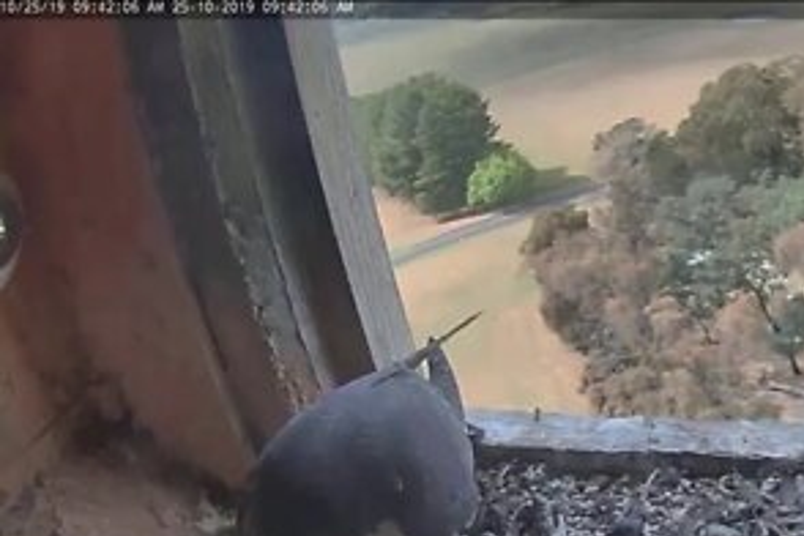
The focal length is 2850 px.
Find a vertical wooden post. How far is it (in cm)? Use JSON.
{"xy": [269, 206], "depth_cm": 375.8}
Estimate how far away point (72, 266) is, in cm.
384.2
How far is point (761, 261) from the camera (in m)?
3.629
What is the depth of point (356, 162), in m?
3.669
